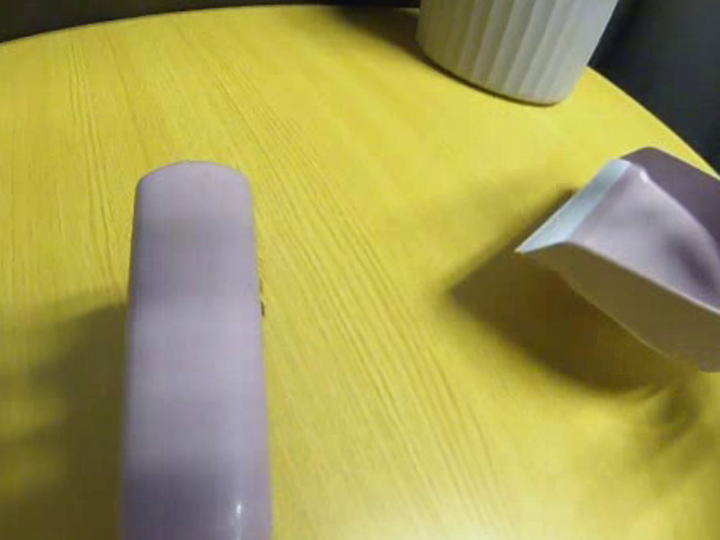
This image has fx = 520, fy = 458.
- true distance the spot at pixel (x=548, y=504) to the spot at pixel (x=66, y=515): 23.1 centimetres
- distance camera to the small lilac broom seen at (x=196, y=375): 11.2 centimetres
- depth reading for the spot at pixel (x=8, y=467): 16.6 centimetres
- estimated depth of the spot at pixel (x=90, y=274): 24.0 centimetres
